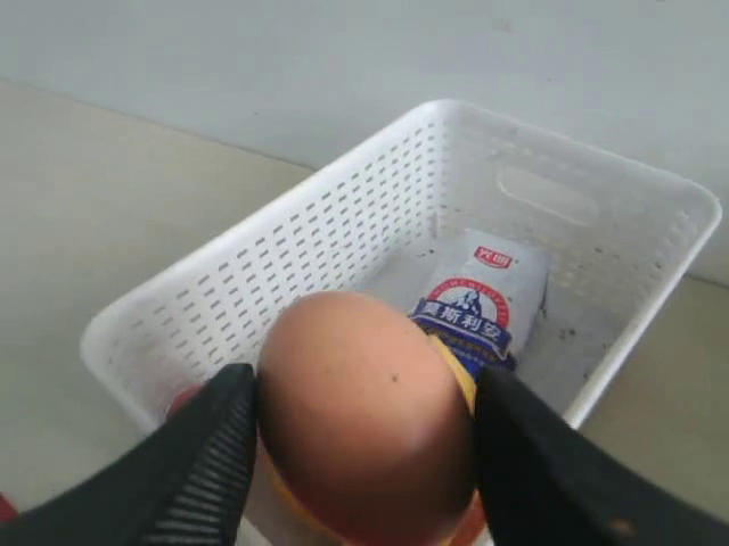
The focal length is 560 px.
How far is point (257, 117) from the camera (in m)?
0.399
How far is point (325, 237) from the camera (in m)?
0.268
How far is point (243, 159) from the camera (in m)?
0.419
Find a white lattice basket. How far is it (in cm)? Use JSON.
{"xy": [623, 226], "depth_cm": 25.7}
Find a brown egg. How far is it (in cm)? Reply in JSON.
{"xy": [366, 421], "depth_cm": 9.8}
